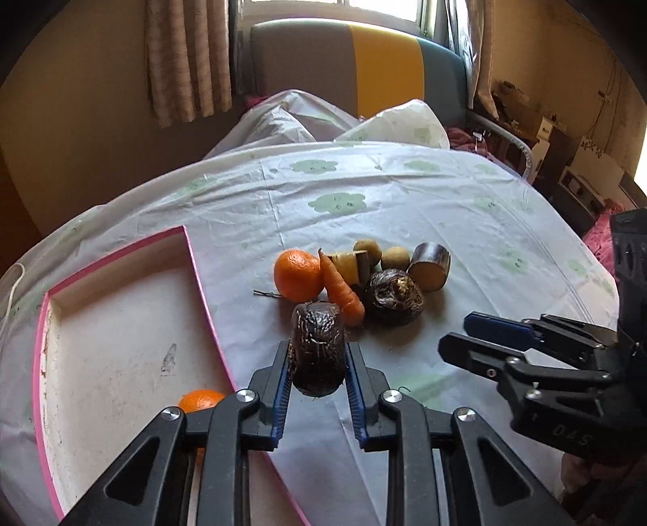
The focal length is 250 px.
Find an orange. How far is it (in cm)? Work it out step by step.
Pixel: (297, 271)
Endpoints: (274, 280), (320, 271)
Apparent span = sqrt((320 - 274)^2 + (280 - 271)^2) = 47 px
True span ≈ 3.4 cm
Depth = focal length * true span / apparent span = 250 * 3.4 / 47 = 18.1 cm
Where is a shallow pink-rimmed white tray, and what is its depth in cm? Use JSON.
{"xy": [126, 338], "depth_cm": 15.5}
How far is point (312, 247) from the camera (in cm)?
22.8
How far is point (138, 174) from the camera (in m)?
0.834
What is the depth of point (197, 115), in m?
0.690
